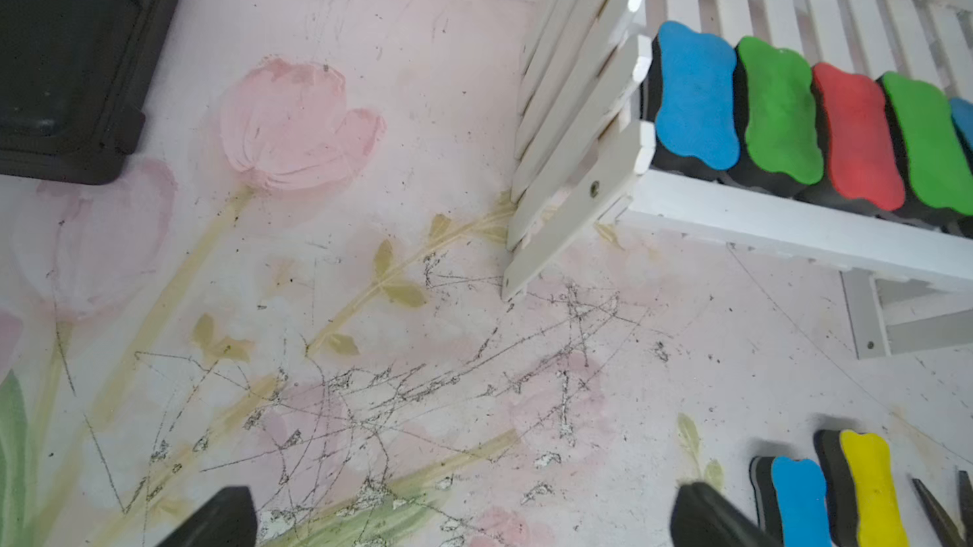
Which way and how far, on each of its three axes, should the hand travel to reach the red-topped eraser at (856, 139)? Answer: 17.5 cm to the right, 4.4 cm up, 13.6 cm forward
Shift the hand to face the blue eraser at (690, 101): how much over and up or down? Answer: 9.6 cm to the right, 5.9 cm up
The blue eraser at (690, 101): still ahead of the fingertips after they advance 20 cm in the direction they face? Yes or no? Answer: No
